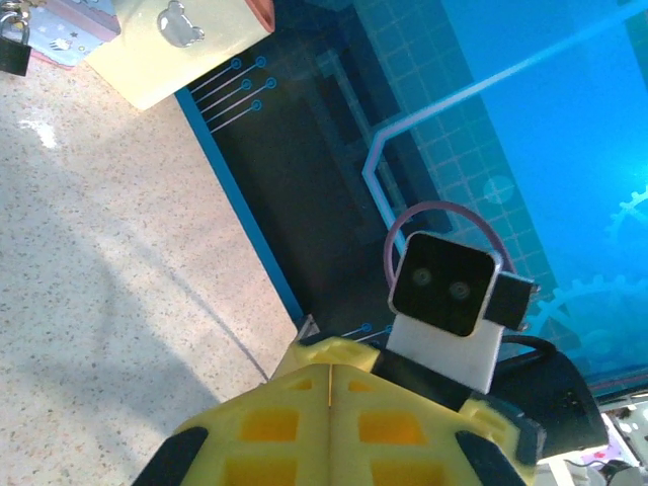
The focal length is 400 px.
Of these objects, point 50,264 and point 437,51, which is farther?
point 437,51

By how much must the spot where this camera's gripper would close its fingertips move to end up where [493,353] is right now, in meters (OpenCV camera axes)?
(0.074, 0.015, 0.080)

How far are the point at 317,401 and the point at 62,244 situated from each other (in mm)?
347

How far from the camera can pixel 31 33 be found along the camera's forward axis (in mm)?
363

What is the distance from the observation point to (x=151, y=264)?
1.380 ft

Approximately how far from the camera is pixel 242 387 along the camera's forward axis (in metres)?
0.48

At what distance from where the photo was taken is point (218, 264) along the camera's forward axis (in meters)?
0.53

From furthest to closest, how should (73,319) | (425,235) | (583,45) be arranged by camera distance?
(583,45)
(73,319)
(425,235)

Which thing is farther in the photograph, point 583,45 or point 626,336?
point 626,336

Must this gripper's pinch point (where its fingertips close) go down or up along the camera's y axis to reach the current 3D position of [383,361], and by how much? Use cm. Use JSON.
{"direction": "down", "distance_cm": 2.1}

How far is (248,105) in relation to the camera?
657 millimetres

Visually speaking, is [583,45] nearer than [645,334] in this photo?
Yes

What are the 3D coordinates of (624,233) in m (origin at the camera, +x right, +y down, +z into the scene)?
(0.444, -0.013, 0.576)

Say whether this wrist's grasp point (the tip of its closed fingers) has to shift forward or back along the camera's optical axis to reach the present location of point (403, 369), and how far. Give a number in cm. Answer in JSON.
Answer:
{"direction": "forward", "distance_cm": 8.7}

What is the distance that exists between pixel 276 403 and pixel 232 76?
67.1 cm

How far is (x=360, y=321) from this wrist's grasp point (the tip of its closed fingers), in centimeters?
63.0

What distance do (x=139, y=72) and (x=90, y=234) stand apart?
22.0 cm

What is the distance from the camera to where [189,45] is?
44.9cm

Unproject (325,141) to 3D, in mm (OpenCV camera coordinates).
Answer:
(3, -165, 644)

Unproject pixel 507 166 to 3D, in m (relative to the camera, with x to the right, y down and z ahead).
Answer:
(0.276, -0.114, 0.589)

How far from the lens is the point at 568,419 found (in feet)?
0.69

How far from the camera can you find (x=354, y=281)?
69.3 centimetres

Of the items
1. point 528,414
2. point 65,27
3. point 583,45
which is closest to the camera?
point 528,414

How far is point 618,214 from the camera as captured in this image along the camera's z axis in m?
0.57

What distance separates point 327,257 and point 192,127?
1.016ft

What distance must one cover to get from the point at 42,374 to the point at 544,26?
68.7cm

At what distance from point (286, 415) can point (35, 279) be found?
32.0cm
